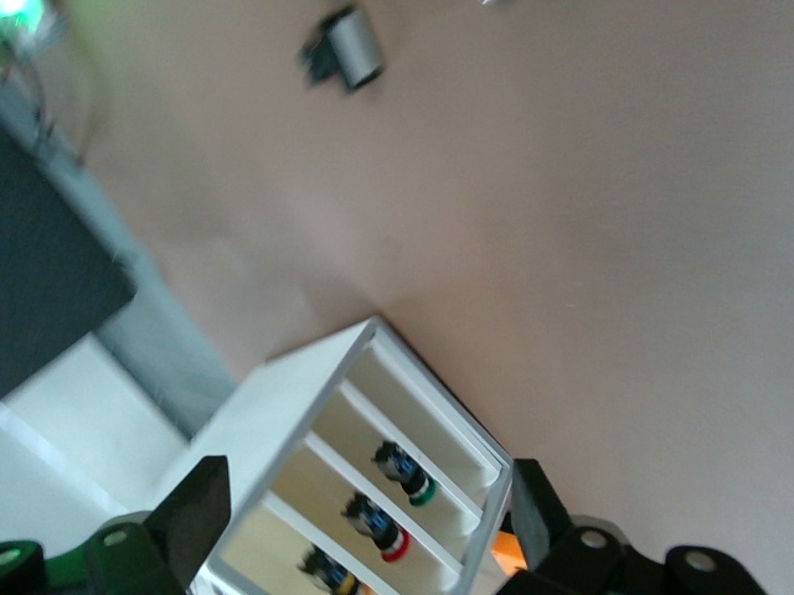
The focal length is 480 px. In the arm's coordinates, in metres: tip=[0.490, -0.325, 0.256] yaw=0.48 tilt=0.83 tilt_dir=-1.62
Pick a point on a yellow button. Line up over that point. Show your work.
Yellow button: pixel (326, 574)
Going straight down, the gripper lands at: (566, 154)
Offset right in the image ≈ -0.091 m
Offset up in the image ≈ -0.348 m
Image right, in the arm's axes = (cos(yaw), sin(yaw)) = (cos(0.48), sin(0.48)) = (0.887, 0.462)
Image up, in the arm's axes = (-sin(yaw), cos(yaw)) = (-0.462, 0.887)
Move = offset right × image right + offset up × image up = -0.091 × (0.887, 0.462) + (-0.348) × (-0.462, 0.887) = (0.080, -0.351) m
Target = tip + move = (0.490, -0.325) + (0.080, -0.351) = (0.570, -0.676) m
Length of the move = √(0.080² + (-0.351)²) = 0.360 m
Lined up before moving (within 0.02 m)? 0.360 ≥ 0.02, so no
